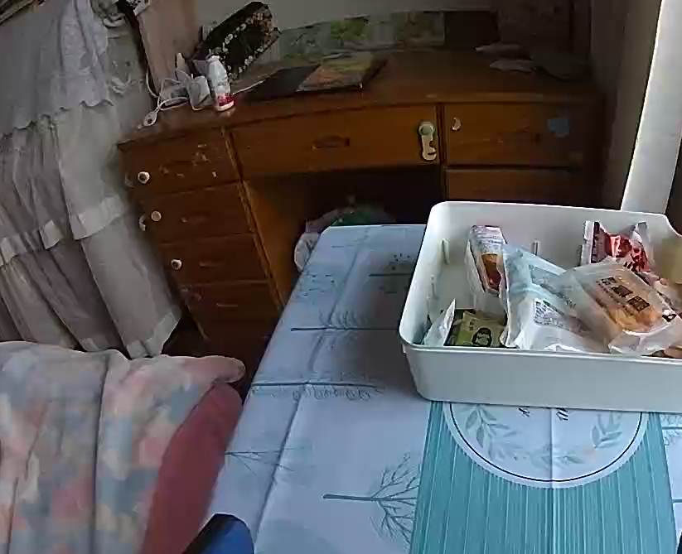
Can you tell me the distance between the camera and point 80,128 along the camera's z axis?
1238 millimetres

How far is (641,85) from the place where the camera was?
0.666 m

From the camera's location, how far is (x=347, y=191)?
162.2 centimetres

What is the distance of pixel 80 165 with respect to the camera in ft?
4.131

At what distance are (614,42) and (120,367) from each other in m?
1.058

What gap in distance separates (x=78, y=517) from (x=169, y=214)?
3.005 feet

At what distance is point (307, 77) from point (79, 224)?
2.336 ft

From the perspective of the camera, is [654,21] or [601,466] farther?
[654,21]

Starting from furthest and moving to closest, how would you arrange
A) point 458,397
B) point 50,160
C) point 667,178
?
1. point 50,160
2. point 667,178
3. point 458,397

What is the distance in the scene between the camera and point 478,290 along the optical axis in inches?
20.19

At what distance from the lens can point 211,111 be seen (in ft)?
4.001

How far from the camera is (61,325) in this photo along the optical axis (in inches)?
62.27

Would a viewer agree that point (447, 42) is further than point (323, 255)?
Yes

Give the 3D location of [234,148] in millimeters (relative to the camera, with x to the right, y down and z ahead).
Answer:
(-262, -311, 1189)

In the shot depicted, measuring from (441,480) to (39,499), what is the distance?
2.016 ft

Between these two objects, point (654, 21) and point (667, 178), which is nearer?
point (654, 21)

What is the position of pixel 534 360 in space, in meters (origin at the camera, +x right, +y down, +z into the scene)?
(0.159, 0.068, 0.397)

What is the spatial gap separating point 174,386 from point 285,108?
66.8 cm

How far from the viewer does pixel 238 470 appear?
0.465 meters

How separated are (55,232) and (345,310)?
1.124 meters

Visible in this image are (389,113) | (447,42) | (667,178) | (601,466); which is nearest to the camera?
(601,466)

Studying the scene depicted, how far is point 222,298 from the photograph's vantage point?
59.58 inches

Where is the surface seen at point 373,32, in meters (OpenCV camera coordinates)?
(0.059, -0.751, 1.440)
